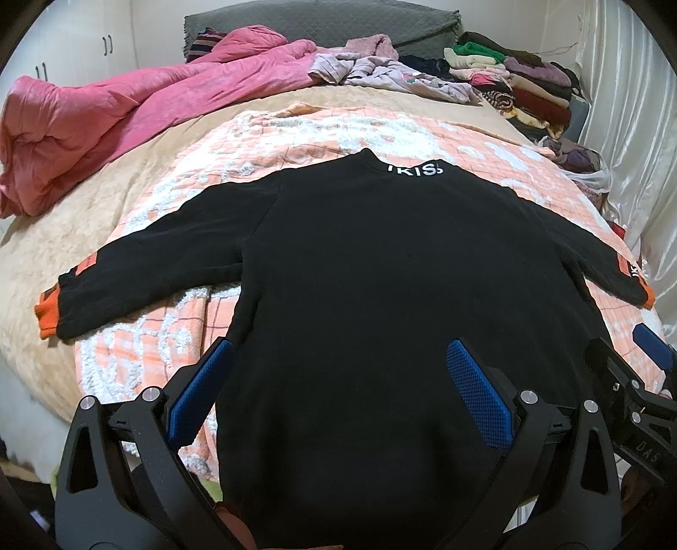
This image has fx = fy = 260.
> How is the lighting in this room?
Bright and fairly even
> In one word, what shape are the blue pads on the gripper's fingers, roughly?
Rectangular
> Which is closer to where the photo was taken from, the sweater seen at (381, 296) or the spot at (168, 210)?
the sweater seen at (381, 296)
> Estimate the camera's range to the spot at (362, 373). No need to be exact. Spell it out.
one hundred seventy-five millimetres
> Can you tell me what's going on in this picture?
A black long-sleeved top with orange cuffs is spread out on a bed in front of a gripper, with rumpled bedding and a pile of clothes behind it.
